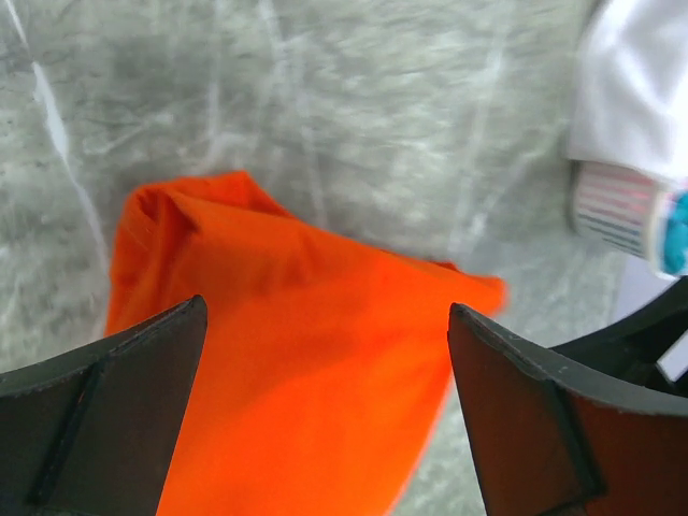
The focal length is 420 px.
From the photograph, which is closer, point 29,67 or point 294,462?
point 29,67

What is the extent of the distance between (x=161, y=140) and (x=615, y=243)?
0.411 m

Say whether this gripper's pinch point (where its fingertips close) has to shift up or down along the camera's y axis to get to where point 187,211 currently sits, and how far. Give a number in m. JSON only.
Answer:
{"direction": "up", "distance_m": 0.038}

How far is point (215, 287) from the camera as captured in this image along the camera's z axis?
184 mm

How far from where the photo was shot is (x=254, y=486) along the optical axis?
219mm

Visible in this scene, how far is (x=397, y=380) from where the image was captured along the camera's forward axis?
0.898ft

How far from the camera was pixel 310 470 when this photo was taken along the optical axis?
243 millimetres

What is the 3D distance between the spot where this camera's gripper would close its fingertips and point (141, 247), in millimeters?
83

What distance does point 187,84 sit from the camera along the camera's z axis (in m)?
0.176

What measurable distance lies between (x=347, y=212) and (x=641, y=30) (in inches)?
11.82

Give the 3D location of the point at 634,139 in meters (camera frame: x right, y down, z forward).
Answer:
(0.234, -0.097, 0.333)

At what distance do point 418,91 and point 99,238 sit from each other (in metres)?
0.196

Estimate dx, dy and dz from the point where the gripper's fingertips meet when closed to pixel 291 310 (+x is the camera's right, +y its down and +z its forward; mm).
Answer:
(-19, 7, 62)

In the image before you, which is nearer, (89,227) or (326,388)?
(89,227)

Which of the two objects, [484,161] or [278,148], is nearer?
[278,148]

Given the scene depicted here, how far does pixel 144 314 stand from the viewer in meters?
0.173

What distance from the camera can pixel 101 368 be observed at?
0.087m

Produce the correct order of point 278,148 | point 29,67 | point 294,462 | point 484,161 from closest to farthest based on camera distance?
point 29,67 < point 278,148 < point 294,462 < point 484,161

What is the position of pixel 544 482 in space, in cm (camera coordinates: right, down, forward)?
(3.8, 4.1, 7.8)

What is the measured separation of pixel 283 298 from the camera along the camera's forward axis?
206 mm

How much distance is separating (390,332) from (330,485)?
0.102 m

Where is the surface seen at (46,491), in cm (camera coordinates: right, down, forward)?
(-5.2, 4.1, 7.3)

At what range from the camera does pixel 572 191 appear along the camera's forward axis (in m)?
0.420

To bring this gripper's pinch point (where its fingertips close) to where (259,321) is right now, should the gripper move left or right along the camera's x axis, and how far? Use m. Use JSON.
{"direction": "left", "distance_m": 0.034}

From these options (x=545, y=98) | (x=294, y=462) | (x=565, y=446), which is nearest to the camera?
(x=565, y=446)

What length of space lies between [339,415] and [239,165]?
0.153m

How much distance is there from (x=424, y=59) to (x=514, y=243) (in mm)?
196
